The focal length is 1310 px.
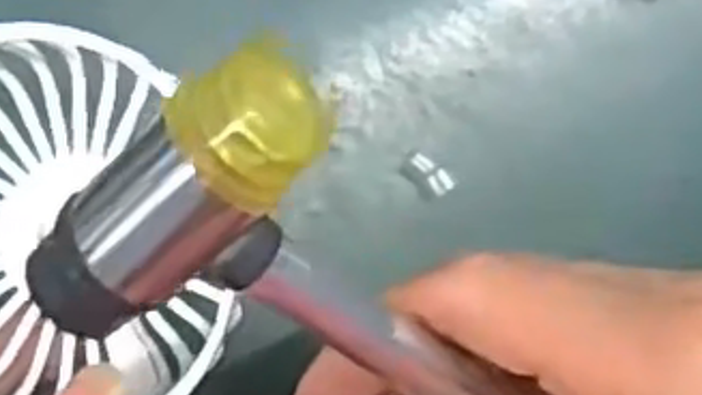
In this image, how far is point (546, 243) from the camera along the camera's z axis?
1.174ft

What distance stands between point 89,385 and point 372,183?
0.11 m

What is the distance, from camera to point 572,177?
360 mm

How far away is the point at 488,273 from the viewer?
244mm

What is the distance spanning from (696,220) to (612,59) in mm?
49

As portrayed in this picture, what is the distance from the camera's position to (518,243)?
0.36m

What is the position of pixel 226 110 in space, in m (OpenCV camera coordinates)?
(-0.020, -0.014, 0.206)

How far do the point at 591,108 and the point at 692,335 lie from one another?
145mm

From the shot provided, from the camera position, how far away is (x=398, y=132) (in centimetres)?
35.3

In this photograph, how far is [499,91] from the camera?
14.08 inches

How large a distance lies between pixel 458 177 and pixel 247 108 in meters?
0.15

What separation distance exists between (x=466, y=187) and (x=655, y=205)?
0.05 metres

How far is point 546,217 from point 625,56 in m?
0.05

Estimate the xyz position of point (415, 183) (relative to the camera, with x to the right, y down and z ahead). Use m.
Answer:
(0.017, -0.004, 0.352)

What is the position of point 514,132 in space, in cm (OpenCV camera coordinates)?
(4.4, -1.8, 35.8)

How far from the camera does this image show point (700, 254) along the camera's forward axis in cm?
36.2

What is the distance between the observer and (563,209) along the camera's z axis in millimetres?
359

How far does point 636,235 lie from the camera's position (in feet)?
1.19
